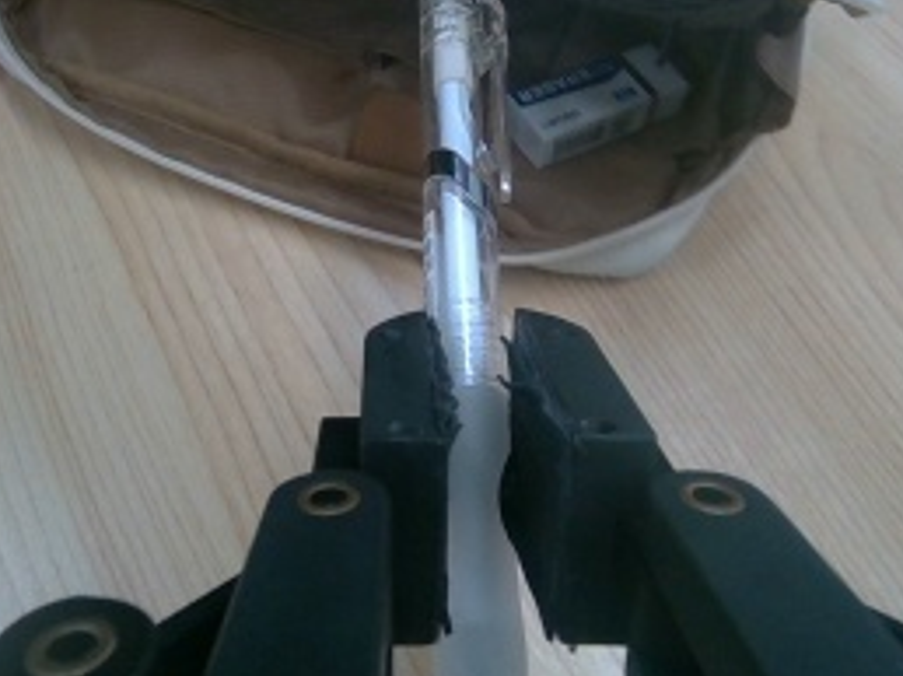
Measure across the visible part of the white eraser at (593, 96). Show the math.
Real size ~ 2.0 cm
Opposite edges: (581, 65), (609, 136)
Size in the image = sqrt((609 - 581)**2 + (136 - 65)**2) = 76 px
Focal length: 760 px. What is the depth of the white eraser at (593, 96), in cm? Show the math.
Distance = focal length * real size / size in the image = 760 * 2.0 / 76 = 20.0 cm
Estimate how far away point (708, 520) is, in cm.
6.5
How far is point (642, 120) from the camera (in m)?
0.189
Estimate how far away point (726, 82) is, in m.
0.185
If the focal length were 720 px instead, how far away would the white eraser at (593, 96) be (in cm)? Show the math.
Distance = focal length * real size / size in the image = 720 * 2.0 / 76 = 18.9 cm
